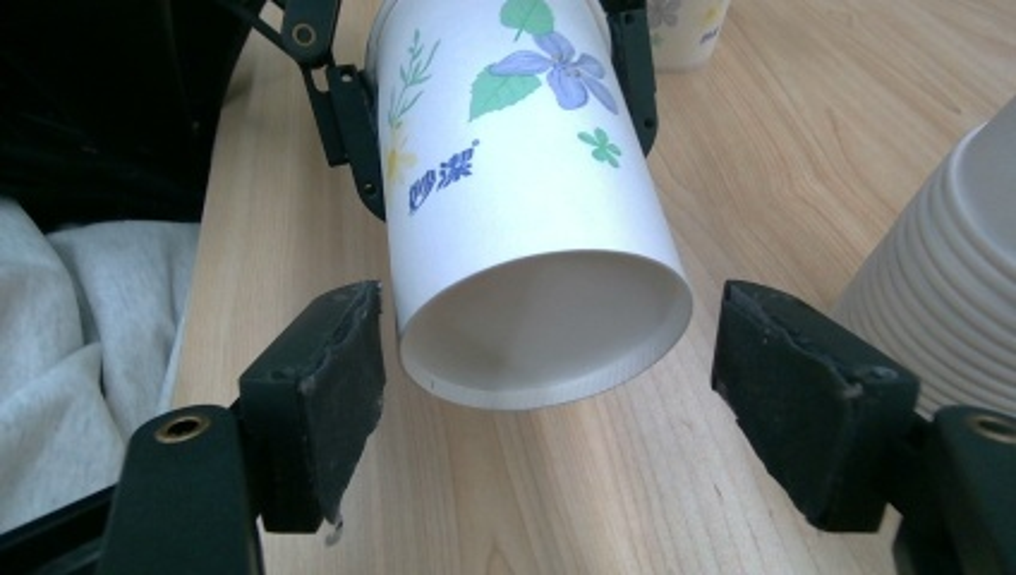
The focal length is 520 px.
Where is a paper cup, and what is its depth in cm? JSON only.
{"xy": [485, 221], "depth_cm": 8.8}
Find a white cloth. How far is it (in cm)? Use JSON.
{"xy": [94, 279], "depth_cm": 27.7}
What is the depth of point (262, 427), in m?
0.07
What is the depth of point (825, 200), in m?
0.25
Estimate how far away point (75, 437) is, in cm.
21.5
